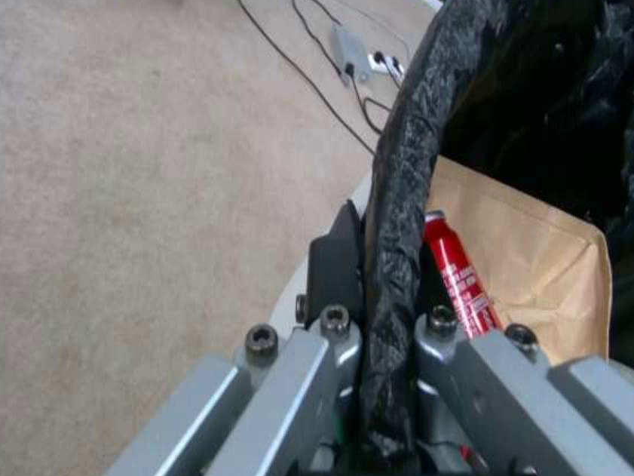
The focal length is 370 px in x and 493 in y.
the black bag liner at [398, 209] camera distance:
3.8 inches
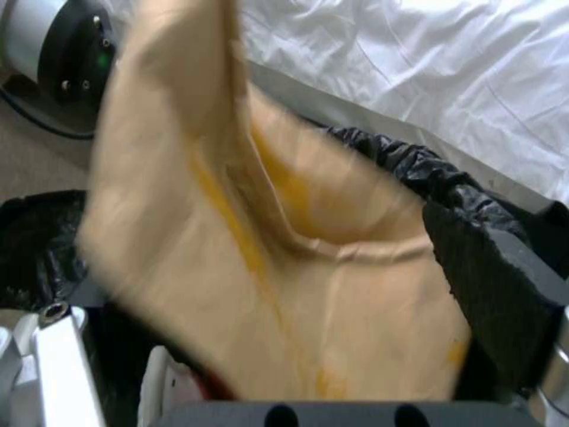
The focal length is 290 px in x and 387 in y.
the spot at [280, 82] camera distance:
20.0 inches
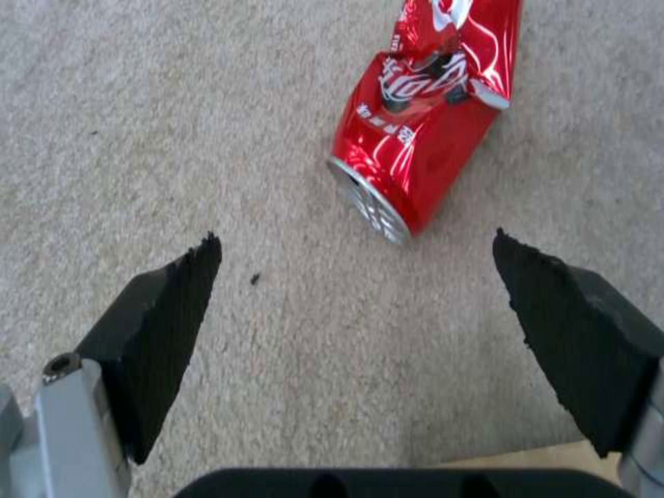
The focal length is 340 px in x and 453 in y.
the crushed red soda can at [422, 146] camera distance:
5.6 inches
